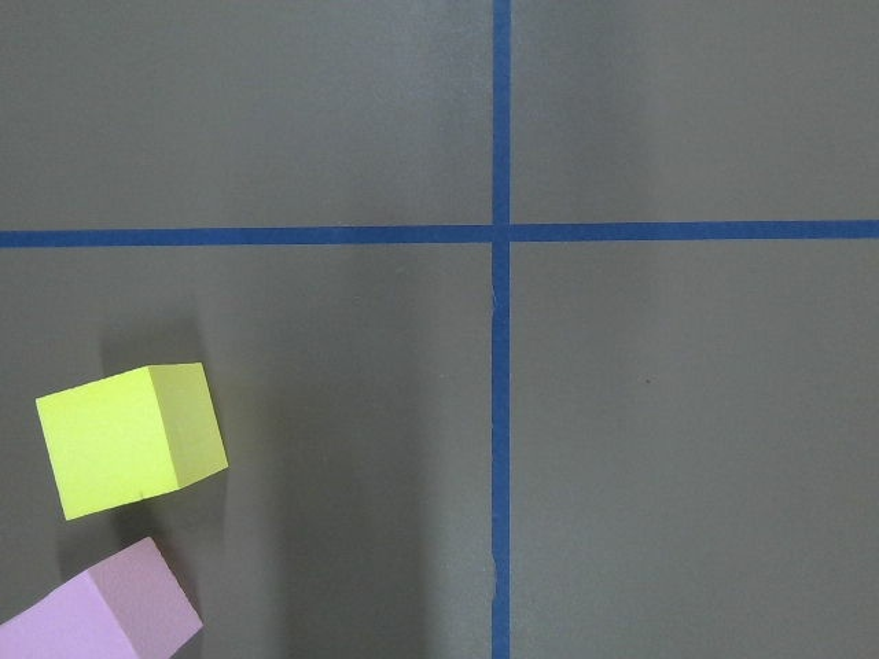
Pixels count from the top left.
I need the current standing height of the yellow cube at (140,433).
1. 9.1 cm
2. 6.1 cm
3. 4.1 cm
2
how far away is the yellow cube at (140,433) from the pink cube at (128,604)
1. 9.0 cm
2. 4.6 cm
1
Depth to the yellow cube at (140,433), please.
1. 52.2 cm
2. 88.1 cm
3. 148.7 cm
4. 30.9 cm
4
